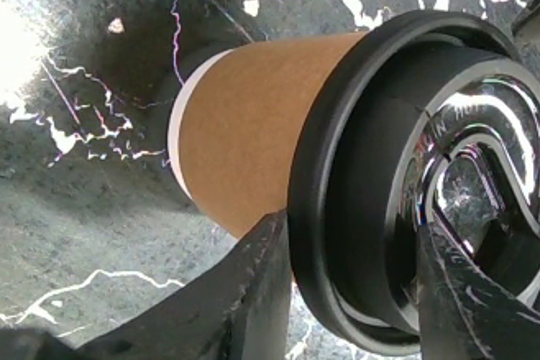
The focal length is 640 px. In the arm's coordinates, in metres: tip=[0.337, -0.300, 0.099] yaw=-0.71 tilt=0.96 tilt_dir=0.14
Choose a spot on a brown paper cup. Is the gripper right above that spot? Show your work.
Brown paper cup: at (240, 109)
Going straight down, the gripper lands at: (219, 185)
Gap right in the picture ≈ -0.003 m
Gap up in the picture ≈ 0.025 m
Picture right, in the arm's axes = (cos(yaw), sin(yaw)) = (cos(-0.71), sin(-0.71)) = (0.758, -0.652)
Picture up, in the arm's axes = (-sin(yaw), cos(yaw)) = (0.652, 0.758)
Move = gap right × picture right + gap up × picture up = -0.003 × (0.758, -0.652) + 0.025 × (0.652, 0.758) = (0.014, 0.021) m
New position = tip + move = (0.337, -0.300) + (0.014, 0.021) = (0.351, -0.279) m
Length of the move = √(0.014² + 0.021²) = 0.025 m
Lined up (within 0.02 m)? 0.025 ≥ 0.02, so no
